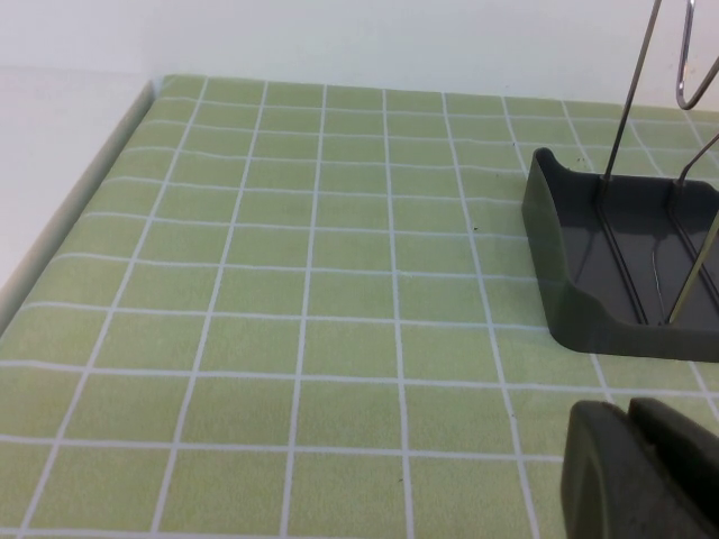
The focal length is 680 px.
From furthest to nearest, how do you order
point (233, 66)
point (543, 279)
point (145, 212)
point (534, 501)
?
1. point (233, 66)
2. point (145, 212)
3. point (543, 279)
4. point (534, 501)

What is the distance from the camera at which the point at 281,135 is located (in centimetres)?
51.8

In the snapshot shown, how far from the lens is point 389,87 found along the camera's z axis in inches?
23.03

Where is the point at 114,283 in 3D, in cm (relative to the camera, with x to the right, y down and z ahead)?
(-13.2, 0.2, 37.5)

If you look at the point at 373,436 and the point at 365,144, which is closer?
the point at 373,436

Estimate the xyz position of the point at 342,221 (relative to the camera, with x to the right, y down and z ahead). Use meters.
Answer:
(-0.008, -0.037, 0.432)

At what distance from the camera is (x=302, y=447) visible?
0.973ft

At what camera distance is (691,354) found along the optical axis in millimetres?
345

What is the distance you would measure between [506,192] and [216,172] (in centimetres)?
20.1

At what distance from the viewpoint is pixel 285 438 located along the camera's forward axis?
300 mm

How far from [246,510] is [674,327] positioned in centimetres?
21.9

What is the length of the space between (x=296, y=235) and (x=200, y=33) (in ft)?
0.811

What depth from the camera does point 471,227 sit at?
1.424ft

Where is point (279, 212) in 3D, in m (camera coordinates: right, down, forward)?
(-0.049, -0.043, 0.436)

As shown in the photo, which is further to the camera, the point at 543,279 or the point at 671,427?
the point at 543,279

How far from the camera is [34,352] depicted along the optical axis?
332 mm

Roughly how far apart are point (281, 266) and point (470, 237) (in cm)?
12.1

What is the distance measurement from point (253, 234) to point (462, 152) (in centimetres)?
18.3

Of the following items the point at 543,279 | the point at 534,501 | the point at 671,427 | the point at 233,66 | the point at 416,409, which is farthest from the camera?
the point at 233,66

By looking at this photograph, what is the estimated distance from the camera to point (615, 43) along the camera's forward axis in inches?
21.70

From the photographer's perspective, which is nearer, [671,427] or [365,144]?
[671,427]

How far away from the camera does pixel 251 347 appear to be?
34.2 centimetres

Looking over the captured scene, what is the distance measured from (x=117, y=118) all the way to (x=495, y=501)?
40.4cm
